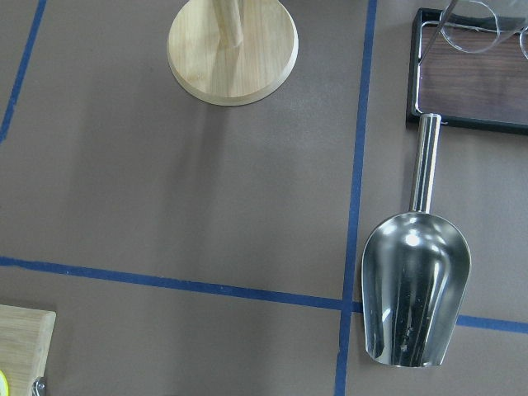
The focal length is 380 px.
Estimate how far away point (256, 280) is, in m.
0.39
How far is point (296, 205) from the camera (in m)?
0.40
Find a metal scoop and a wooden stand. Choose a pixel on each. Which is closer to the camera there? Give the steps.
Metal scoop: pixel (417, 260), depth ≈ 35.3 cm
Wooden stand: pixel (232, 49), depth ≈ 43.3 cm
Compare the depths: 35.3 < 43.3
Closer: metal scoop
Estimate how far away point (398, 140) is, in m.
0.41
